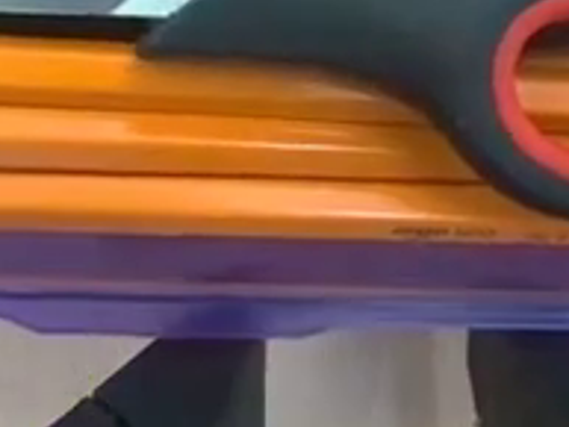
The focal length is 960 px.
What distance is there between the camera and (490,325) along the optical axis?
94 millimetres

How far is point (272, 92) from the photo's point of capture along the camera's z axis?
3.47 inches

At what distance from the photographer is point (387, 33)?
0.080m

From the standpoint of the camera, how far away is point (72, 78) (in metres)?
0.086

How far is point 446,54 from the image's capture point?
8.0 cm

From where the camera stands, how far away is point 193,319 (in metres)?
0.097

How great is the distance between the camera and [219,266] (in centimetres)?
9.6

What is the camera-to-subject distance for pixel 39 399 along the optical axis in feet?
0.396

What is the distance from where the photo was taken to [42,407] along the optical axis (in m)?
0.121
